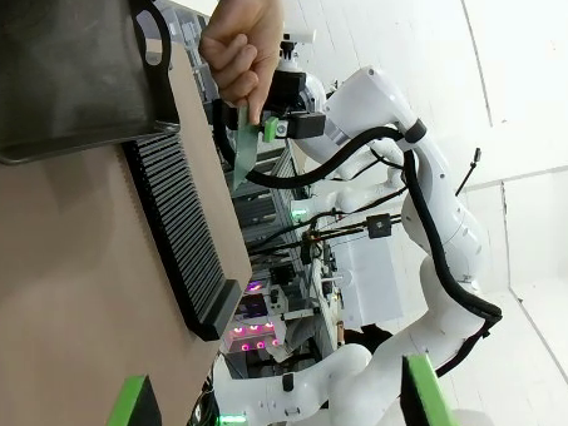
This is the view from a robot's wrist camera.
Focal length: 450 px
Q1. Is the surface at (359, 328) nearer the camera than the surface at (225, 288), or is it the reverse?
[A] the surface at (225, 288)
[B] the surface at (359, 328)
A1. A

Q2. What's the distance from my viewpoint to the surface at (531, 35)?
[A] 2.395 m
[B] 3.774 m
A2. B

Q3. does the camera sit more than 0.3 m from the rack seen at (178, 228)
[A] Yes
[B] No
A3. A

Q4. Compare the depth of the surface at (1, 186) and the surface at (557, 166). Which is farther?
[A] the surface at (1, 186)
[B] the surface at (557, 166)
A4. B

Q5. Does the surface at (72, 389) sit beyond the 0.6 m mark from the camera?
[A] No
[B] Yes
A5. A

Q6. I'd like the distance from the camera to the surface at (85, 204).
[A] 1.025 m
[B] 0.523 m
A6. B

